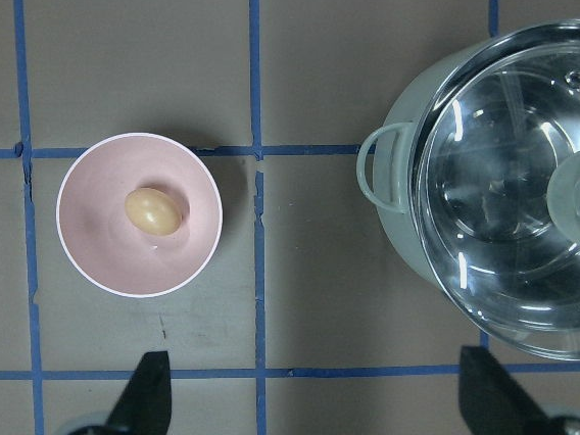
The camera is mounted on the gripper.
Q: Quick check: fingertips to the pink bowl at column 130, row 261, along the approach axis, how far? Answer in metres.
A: 0.303 m
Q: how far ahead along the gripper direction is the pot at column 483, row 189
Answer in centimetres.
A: 30.2 cm
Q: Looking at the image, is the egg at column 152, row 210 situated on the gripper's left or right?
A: left
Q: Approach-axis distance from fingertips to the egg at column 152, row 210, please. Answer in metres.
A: 0.296 m
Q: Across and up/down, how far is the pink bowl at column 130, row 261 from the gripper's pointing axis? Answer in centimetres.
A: left 15.7 cm / down 4.7 cm
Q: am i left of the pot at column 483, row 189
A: yes
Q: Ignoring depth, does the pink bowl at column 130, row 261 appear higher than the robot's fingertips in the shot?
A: yes
